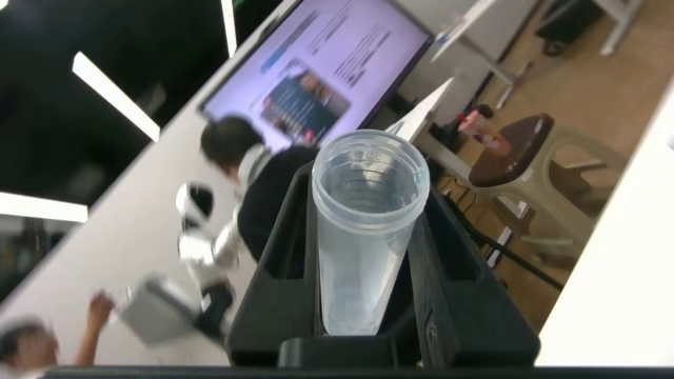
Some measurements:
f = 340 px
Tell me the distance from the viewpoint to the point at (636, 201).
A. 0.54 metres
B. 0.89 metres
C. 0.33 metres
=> C. 0.33 metres
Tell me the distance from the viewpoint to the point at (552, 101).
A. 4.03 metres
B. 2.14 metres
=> B. 2.14 metres
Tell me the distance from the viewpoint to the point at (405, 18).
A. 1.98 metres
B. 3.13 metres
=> B. 3.13 metres
